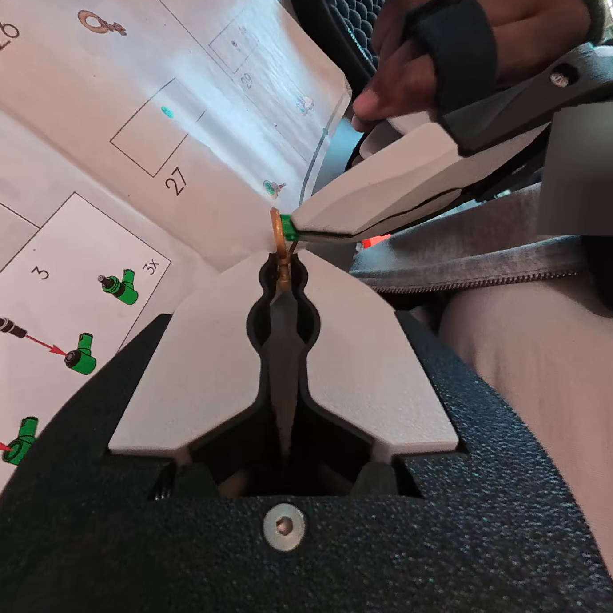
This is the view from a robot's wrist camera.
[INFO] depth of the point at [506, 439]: 7 centimeters
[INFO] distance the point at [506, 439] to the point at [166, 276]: 11 centimeters
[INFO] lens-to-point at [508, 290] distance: 20 centimeters
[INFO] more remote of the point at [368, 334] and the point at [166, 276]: the point at [166, 276]
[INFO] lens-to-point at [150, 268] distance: 12 centimeters
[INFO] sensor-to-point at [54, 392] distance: 9 centimeters
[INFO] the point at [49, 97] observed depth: 11 centimeters
